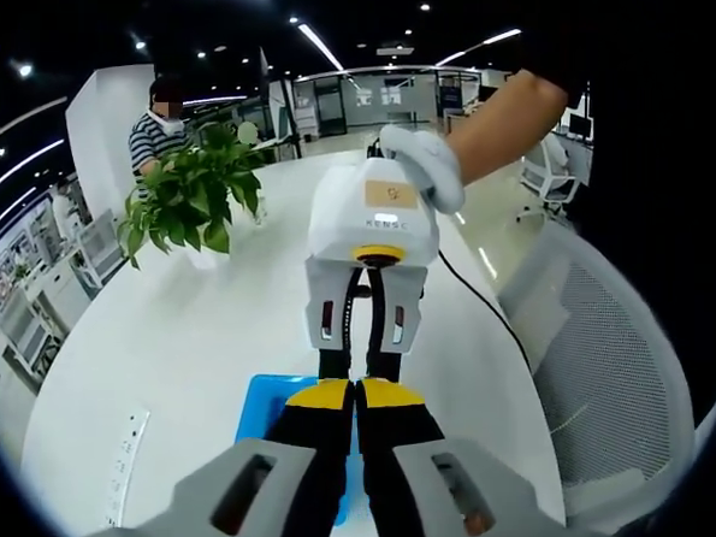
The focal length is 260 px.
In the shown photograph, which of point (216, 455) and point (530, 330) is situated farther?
point (530, 330)

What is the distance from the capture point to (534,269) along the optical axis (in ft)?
1.071

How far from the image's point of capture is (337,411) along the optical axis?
0.257 feet

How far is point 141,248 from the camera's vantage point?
78.1 centimetres

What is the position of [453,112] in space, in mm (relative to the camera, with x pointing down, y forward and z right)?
(-3438, 4579, 2127)

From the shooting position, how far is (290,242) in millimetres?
623

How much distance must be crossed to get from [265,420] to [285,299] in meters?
0.238

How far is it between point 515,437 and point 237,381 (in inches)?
14.94

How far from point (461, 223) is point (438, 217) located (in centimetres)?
172.5

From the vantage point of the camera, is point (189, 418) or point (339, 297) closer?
point (339, 297)

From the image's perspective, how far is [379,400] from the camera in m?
0.086

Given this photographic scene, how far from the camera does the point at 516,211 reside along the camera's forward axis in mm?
2233

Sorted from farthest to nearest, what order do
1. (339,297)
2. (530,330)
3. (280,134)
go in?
1. (280,134)
2. (530,330)
3. (339,297)

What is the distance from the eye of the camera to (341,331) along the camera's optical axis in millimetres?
170

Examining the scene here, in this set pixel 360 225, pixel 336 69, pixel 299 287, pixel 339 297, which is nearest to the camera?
pixel 360 225

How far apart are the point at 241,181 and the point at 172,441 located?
489mm

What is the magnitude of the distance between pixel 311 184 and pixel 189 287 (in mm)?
661

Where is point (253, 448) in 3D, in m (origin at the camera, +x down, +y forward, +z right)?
(0.048, 0.050, -0.027)

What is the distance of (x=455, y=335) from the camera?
0.346m

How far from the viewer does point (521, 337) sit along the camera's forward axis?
0.339 metres

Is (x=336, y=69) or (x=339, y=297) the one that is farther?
(x=336, y=69)

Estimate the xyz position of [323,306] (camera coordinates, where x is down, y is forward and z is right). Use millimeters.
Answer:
(26, 171, -24)

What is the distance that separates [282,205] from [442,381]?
77.3 cm
